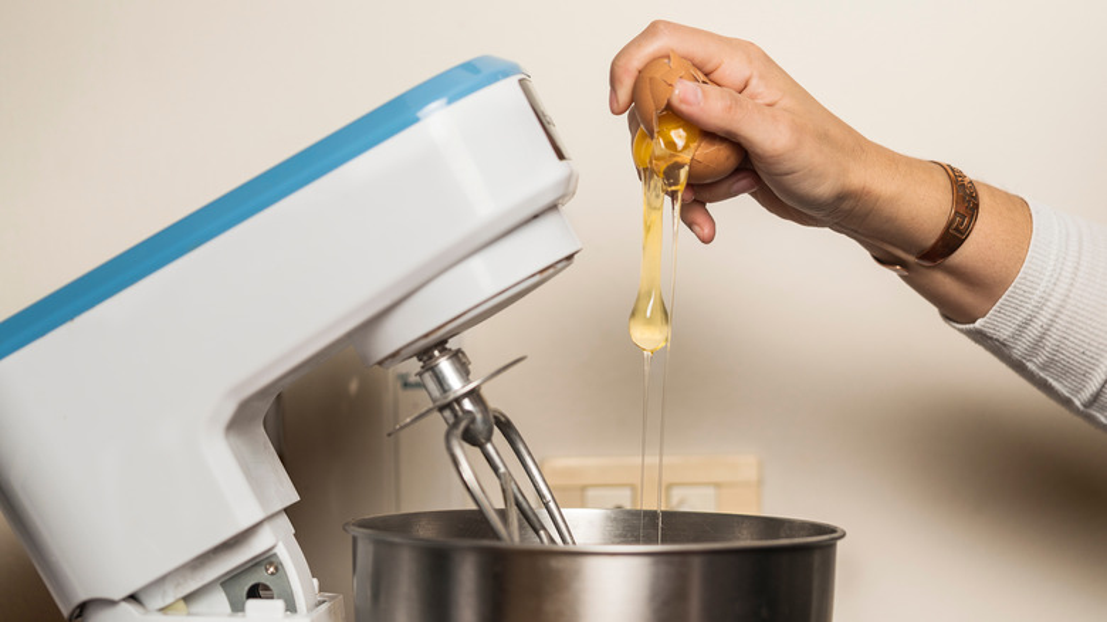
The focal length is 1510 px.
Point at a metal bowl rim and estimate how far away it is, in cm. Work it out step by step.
Position in the image: (593, 547)
Opposite edges: (347, 530), (840, 538)
Size in the image = √((840 − 347)² + (538 − 530)²) = 493 px
Physical size ≈ 22.0 cm
Distance from the camera = focal length × physical size / size in the image = 1510 × 22.0 / 493 = 67.4 cm
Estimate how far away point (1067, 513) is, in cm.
103.6
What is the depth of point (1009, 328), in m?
0.883
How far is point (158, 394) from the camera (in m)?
0.679
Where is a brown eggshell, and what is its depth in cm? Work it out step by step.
Position in the image: (657, 101)
Opposite edges: (646, 64), (724, 176)
Size in the image = √((724 − 646)² + (176 − 64)²) = 136 px
Physical size ≈ 6.9 cm
Distance from the camera = focal length × physical size / size in the image = 1510 × 6.9 / 136 = 76.6 cm
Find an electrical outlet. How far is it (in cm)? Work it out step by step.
Position in the image: (642, 484)
Opposite edges: (548, 479), (758, 484)
Size in the image = √((758 − 548)² + (484 − 479)²) = 210 px
Physical size ≈ 14.1 cm
Distance from the camera = focal length × physical size / size in the image = 1510 × 14.1 / 210 = 101.4 cm
